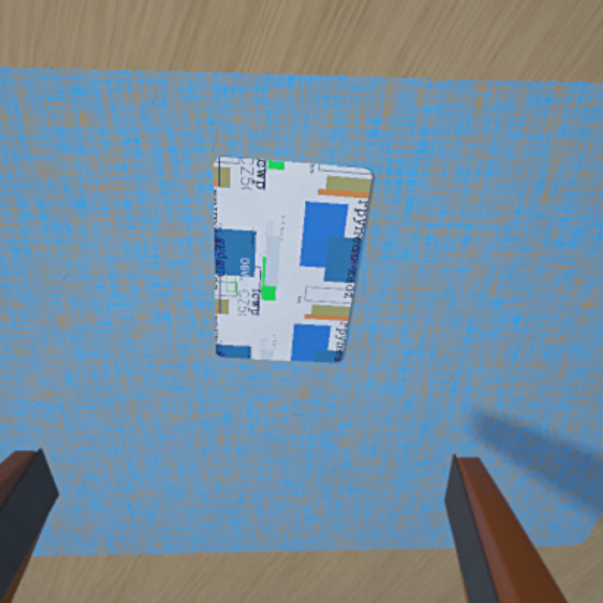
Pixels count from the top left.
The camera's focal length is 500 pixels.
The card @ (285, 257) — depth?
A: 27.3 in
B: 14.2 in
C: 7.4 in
C
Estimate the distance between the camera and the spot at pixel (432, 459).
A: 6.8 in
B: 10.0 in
B
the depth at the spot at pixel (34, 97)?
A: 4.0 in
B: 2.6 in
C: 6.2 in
C
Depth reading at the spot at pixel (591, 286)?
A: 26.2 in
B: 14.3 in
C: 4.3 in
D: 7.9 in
D
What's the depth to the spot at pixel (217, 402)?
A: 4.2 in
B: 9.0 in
B
